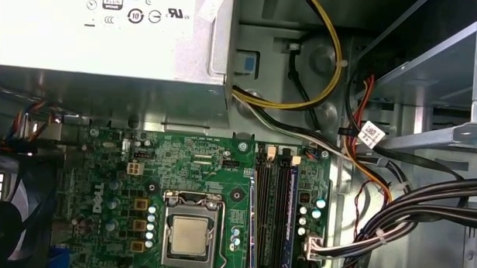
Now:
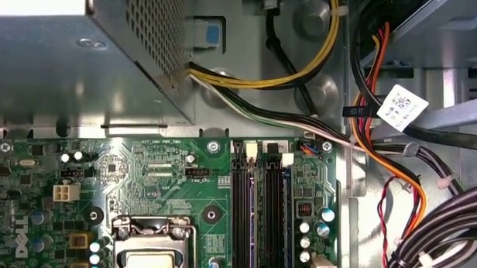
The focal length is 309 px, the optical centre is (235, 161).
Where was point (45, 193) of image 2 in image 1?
[118, 167]
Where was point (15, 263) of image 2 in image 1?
[91, 216]
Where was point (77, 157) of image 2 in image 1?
[146, 144]
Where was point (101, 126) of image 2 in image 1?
[161, 123]
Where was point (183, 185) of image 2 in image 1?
[218, 172]
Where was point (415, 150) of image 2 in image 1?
[385, 163]
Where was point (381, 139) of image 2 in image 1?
[363, 152]
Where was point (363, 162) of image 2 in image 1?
[350, 168]
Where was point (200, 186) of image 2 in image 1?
[230, 173]
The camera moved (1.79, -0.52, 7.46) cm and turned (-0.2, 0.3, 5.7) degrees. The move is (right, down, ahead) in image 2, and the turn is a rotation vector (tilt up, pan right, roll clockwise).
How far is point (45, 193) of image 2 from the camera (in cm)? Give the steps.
Same point in image 1: (118, 167)
Lens distortion: small
Corrected for the turn = (118, 167) rotated by (0.2, -0.3, -5.7) degrees = (117, 178)
Shift in x = 117 - 45 = 72 px
Pixels from centre = 117 - 235 = -118 px
Depth = (focal length * move right - pixels from centre * move ahead) / shift = (309 * 1.79 - (-118) * 7.46) / 72 = (553.11 - (-880.28)) / 72 = 1433.39 / 72 = 19.9 cm
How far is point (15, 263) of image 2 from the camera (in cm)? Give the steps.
Same point in image 1: (91, 216)
Lens distortion: small
Corrected for the turn = (91, 216) rotated by (0.2, -0.3, -5.7) degrees = (95, 229)
Shift in x = 95 - 15 = 80 px
Pixels from centre = 95 - 235 = -140 px
Depth = (focal length * move right - pixels from centre * move ahead) / shift = (309 * 1.79 - (-140) * 7.46) / 80 = (553.11 - (-1044.4)) / 80 = 1597.51 / 80 = 20.0 cm
